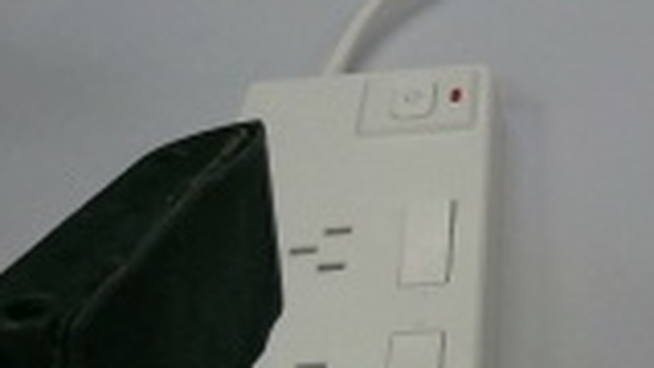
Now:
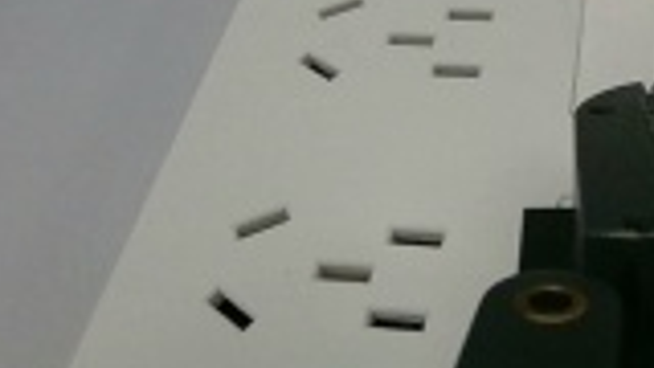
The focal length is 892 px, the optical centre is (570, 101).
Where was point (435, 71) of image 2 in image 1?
[318, 268]
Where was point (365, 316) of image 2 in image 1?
out of view
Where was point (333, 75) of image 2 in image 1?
hidden
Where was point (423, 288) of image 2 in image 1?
out of view
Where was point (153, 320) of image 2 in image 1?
out of view
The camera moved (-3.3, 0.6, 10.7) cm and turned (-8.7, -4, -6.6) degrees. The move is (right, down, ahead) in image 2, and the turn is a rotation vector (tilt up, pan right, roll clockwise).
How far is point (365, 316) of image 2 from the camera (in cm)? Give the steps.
Match in image 1: out of view, so can't triangulate
Estimated depth ≈ 11.8 cm
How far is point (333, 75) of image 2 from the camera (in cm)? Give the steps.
Match in image 1: hidden, so can't triangulate
Estimated depth ≈ 14.6 cm
